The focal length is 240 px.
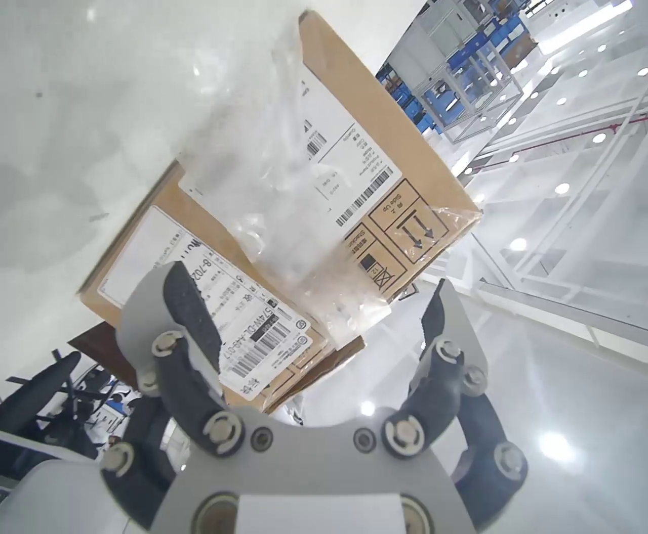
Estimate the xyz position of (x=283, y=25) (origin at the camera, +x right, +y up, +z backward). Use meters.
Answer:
(-0.017, 0.130, -0.120)

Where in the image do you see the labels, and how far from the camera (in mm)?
(237, 324), 172 mm

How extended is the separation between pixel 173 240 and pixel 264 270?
0.061 metres

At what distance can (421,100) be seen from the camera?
4.305 metres

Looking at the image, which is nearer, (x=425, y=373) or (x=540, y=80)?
(x=425, y=373)

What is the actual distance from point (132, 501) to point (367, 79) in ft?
0.664

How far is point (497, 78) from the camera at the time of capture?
365.6cm

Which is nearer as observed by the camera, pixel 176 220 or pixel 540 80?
pixel 176 220

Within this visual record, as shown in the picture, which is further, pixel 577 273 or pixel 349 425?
pixel 577 273

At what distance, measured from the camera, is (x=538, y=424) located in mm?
3409

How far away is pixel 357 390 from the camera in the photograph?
609.7 centimetres

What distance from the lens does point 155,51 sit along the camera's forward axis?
0.252 feet

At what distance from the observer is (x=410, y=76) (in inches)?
156.66

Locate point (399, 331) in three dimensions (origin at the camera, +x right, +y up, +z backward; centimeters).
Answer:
(216.6, -157.0, -613.9)

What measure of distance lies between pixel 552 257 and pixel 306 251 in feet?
20.092

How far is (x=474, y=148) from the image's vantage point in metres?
5.760

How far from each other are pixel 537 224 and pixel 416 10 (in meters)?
6.141

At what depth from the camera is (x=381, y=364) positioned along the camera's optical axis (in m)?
6.056
